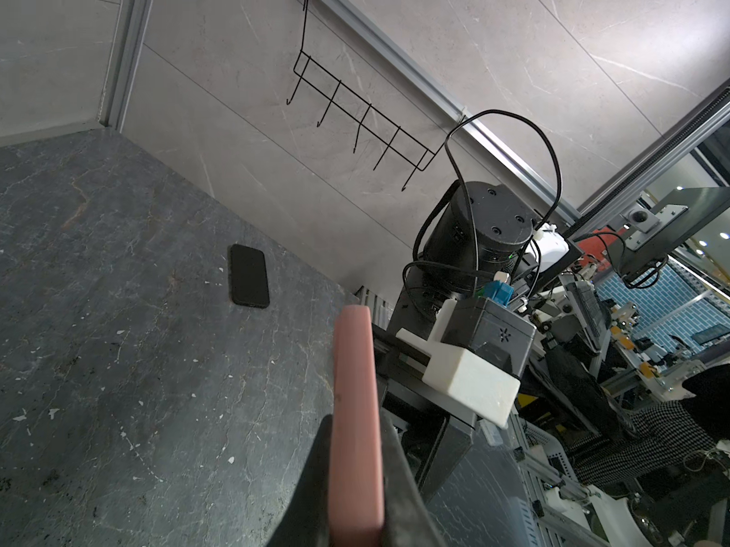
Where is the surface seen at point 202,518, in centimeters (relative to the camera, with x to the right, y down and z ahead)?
(-18.7, 26.3, 35.6)

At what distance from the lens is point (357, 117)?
0.67 metres

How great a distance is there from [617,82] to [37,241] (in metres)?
1.02

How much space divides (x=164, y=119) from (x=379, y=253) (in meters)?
0.61

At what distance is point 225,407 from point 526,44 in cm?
79.1

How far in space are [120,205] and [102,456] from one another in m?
0.41

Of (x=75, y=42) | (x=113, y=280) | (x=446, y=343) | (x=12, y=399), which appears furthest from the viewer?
(x=75, y=42)

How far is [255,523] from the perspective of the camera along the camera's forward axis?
1.261ft

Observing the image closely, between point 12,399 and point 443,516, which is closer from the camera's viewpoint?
point 12,399

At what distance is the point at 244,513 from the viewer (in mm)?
384

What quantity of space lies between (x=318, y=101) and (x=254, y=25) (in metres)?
0.18

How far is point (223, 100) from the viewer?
679 millimetres

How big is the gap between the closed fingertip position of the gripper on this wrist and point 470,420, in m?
0.12

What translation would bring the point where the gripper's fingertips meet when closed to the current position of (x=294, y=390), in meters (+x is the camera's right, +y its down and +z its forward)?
(-0.120, 0.143, 0.439)

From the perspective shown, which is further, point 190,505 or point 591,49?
point 591,49

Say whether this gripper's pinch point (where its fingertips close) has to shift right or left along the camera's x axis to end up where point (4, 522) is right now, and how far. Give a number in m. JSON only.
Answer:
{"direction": "left", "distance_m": 0.316}

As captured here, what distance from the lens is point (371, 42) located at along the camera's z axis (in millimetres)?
576

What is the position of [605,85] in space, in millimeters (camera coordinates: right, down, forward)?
(466, -343, 595)

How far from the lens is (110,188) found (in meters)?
0.56

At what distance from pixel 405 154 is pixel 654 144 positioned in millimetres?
502

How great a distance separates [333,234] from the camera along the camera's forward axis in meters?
0.82

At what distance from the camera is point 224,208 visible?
2.399 ft

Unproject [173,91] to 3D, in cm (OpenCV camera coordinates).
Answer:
(-44.2, -39.3, 67.6)

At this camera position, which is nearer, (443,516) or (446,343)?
(446,343)

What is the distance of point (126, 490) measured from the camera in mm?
330

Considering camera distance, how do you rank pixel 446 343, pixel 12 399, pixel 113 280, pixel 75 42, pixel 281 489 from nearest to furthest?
pixel 446 343 < pixel 12 399 < pixel 281 489 < pixel 113 280 < pixel 75 42

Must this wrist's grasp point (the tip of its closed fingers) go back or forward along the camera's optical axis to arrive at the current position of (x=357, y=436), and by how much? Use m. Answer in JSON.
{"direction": "back", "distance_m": 0.027}
